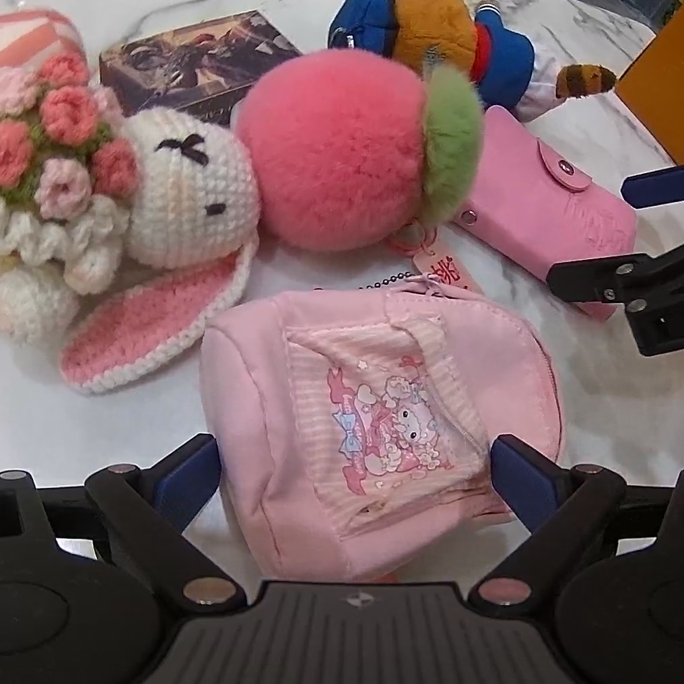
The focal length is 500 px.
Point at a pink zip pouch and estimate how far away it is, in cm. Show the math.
Location: (377, 408)
Edge pixels: (351, 290), (422, 549)
Size in the image = √((422 − 351)² + (549 − 290)²) = 269 px
Actual size ≈ 8.0 cm
Depth = focal length × actual size / size in the image = 500 × 8.0 / 269 = 14.9 cm
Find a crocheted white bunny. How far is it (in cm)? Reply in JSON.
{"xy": [101, 199], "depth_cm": 12.0}
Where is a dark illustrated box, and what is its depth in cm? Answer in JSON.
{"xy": [202, 58], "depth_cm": 19.8}
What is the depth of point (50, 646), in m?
0.042
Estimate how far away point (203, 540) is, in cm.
14.6
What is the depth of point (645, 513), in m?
0.085
